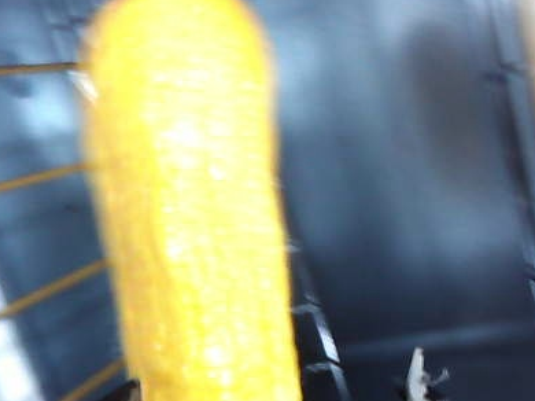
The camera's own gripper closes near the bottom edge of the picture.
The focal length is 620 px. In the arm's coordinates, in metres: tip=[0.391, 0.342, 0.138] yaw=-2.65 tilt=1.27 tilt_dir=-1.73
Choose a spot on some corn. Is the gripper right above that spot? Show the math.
Corn: at (195, 265)
Going straight down, the gripper lands at: (280, 396)
Gap right in the picture ≈ -0.030 m
Gap up in the picture ≈ 0.018 m
Picture right, in the arm's axes = (cos(yaw), sin(yaw)) = (cos(-2.65), sin(-2.65)) = (-0.882, -0.472)
Picture up, in the arm's axes = (-sin(yaw), cos(yaw)) = (0.472, -0.882)
Move = gap right * picture right + gap up * picture up = -0.030 * (-0.882, -0.472) + 0.018 * (0.472, -0.882) = (0.035, -0.002) m
New position = tip + move = (0.391, 0.342) + (0.035, -0.002) = (0.426, 0.340) m
Distance to move = sqrt(0.035^2 + (-0.002)^2) = 0.035 m
Lined up (within 0.02 m)? 0.035 >= 0.02, so no
